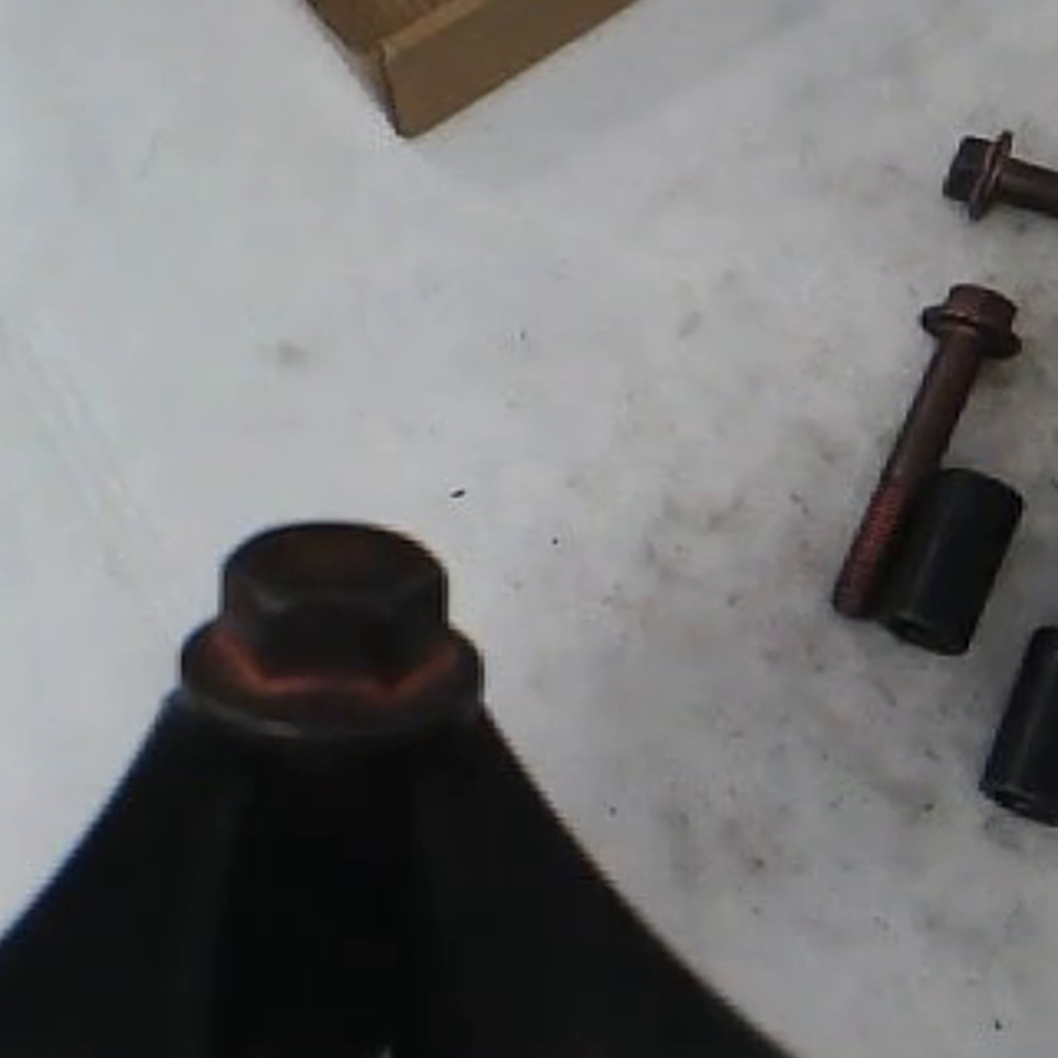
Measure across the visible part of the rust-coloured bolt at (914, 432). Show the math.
True size ≈ 6.3 cm
Edge pixels: (847, 553), (993, 291)
Size in pixels = √((993 - 847)² + (553 - 291)²) = 300 px
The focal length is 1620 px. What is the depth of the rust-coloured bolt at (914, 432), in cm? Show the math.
Distance from the camera = focal length × true size / size in pixels = 1620 × 6.3 / 300 = 34.0 cm
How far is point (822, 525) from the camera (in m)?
0.344
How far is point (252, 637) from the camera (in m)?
0.103
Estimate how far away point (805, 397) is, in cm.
35.6
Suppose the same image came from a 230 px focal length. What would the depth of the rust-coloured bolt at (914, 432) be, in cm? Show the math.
Distance from the camera = focal length × true size / size in pixels = 230 × 6.3 / 300 = 4.8 cm
